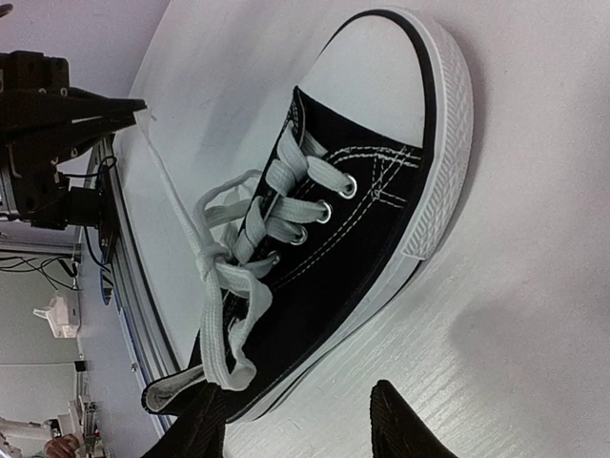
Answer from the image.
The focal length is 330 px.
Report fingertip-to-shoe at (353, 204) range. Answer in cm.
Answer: 6.8 cm
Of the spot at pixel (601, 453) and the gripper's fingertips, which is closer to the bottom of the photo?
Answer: the spot at pixel (601, 453)
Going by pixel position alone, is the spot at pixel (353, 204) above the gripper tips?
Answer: yes
